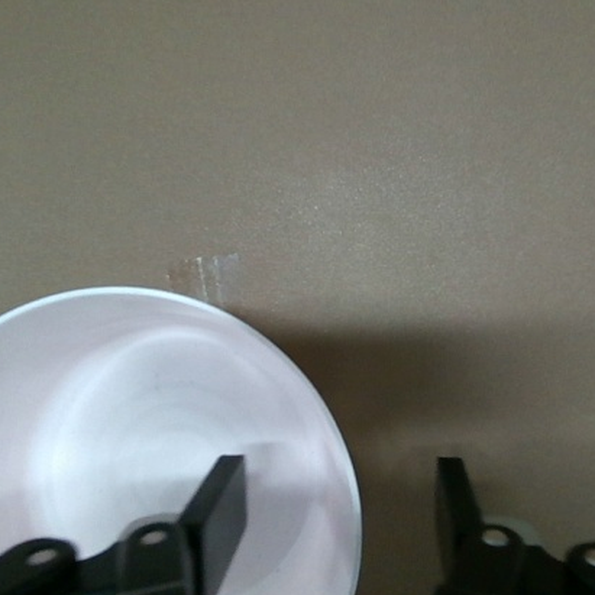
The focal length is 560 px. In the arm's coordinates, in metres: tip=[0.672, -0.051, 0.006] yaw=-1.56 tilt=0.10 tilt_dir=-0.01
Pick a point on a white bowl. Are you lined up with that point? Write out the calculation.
White bowl: pixel (78, 417)
Spot straight below the gripper: (339, 484)
Error right in the picture ~ -0.084 m
Error up in the picture ~ 0.019 m
Picture right, in the arm's axes = (cos(yaw), sin(yaw)) = (cos(-1.56), sin(-1.56)) = (0.011, -1.000)
Picture up, in the arm's axes = (-sin(yaw), cos(yaw)) = (1.000, 0.011)
Move = error right * picture right + error up * picture up = -0.084 * (0.011, -1.000) + 0.019 * (1.000, 0.011) = (0.018, 0.084) m
New position = tip + move = (0.672, -0.051) + (0.018, 0.084) = (0.690, 0.033) m
Length of the move = sqrt(0.018**2 + 0.084**2) = 0.086 m
Lined up (within 0.02 m)? 0.086 >= 0.02, so no
